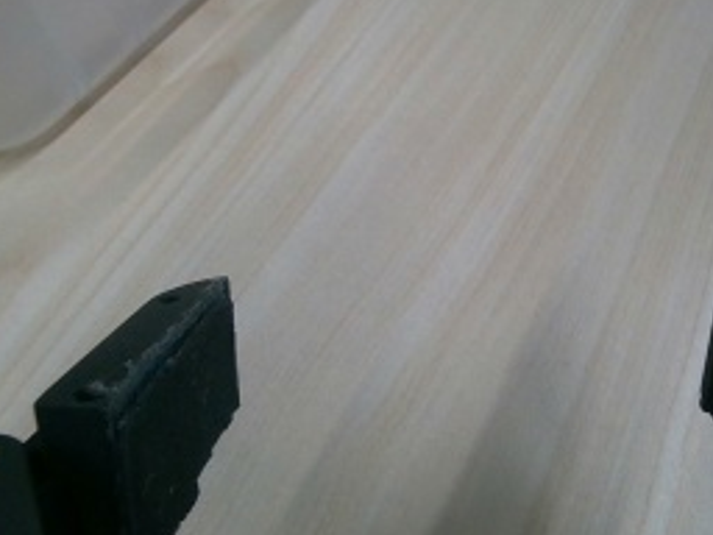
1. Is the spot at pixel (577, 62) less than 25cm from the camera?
Yes.
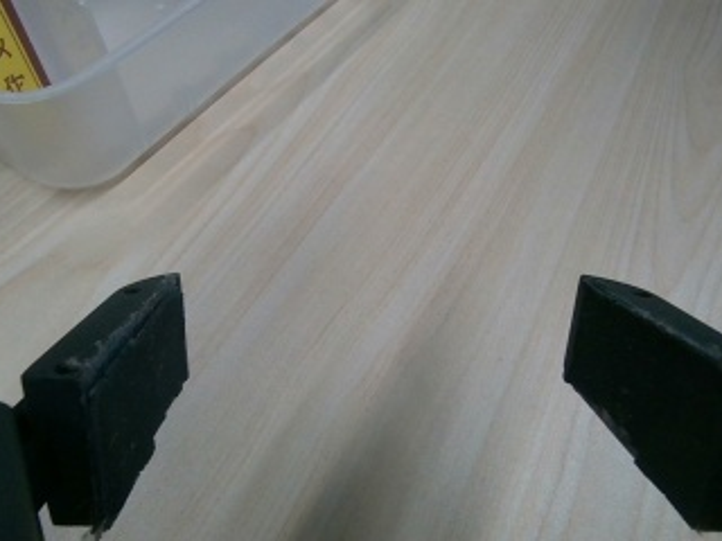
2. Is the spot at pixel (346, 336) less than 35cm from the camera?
Yes.
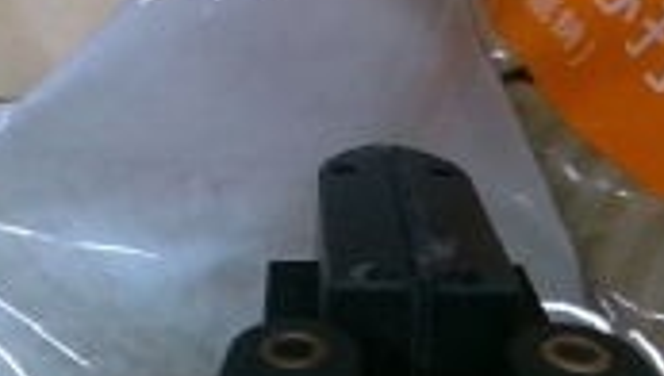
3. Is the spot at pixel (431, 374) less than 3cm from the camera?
No.
